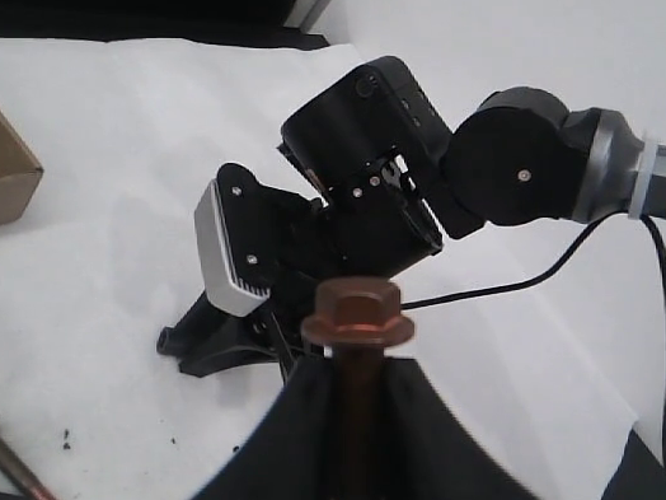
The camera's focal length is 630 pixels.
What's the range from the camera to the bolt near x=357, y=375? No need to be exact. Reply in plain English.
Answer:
Roughly 4 inches from the viewpoint.
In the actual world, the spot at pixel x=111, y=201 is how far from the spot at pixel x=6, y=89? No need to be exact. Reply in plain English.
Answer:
~4 inches
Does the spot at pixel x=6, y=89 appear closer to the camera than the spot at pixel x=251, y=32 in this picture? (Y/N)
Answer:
Y
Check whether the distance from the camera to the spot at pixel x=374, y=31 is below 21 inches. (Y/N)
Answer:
N
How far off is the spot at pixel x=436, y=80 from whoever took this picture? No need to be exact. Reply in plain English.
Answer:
Roughly 31 inches.
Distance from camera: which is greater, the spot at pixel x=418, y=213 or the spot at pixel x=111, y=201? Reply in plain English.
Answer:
The farther one is the spot at pixel x=111, y=201.
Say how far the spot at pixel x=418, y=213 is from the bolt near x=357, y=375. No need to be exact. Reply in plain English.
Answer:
Best guess: 8 inches.
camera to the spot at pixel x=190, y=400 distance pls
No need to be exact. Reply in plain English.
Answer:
About 16 inches from the camera.
